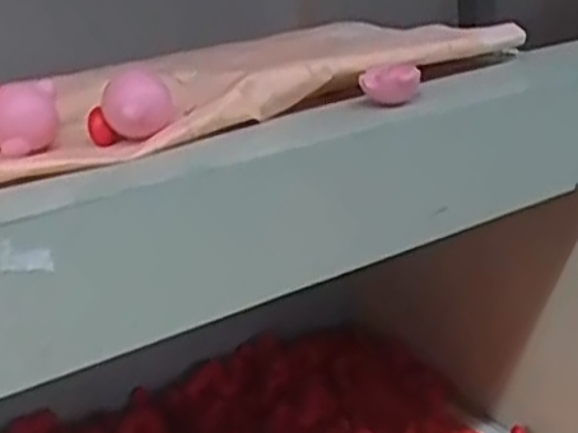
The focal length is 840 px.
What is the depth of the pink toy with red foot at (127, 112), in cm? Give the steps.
Opposite edges: (87, 124), (171, 93)
Physical size ~ 3.9 cm
Apparent size = sqrt((171 - 87)**2 + (124 - 93)**2) = 90 px
Depth = focal length * physical size / apparent size = 840 * 3.9 / 90 = 36.4 cm
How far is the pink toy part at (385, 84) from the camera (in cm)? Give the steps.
Opposite edges: (359, 85), (420, 79)
Physical size ~ 2.9 cm
Apparent size = sqrt((420 - 359)**2 + (85 - 79)**2) = 61 px
Depth = focal length * physical size / apparent size = 840 * 2.9 / 61 = 39.9 cm
